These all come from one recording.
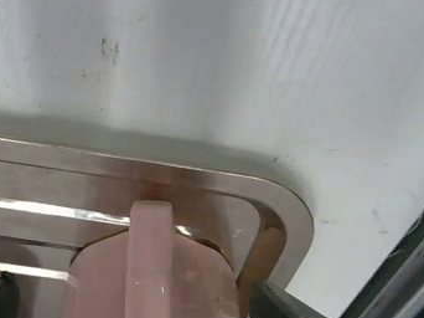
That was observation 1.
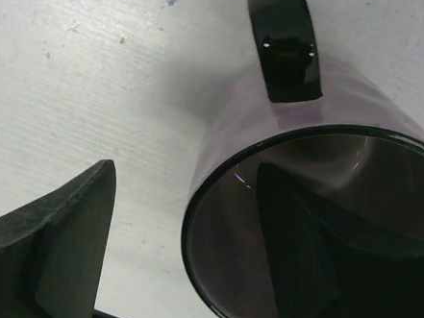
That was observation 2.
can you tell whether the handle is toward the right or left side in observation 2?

Right

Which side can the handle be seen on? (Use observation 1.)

Left

